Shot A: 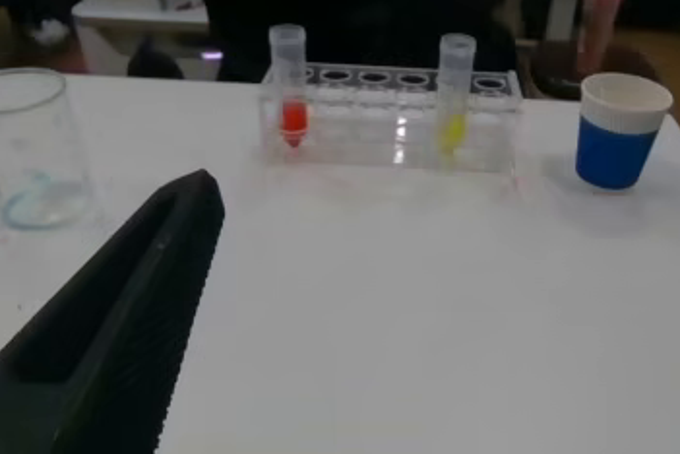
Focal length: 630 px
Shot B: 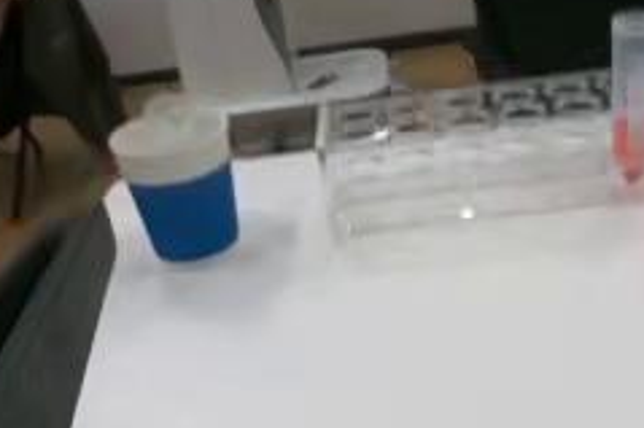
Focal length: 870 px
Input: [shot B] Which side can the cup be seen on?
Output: left
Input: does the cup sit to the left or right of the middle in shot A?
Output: right
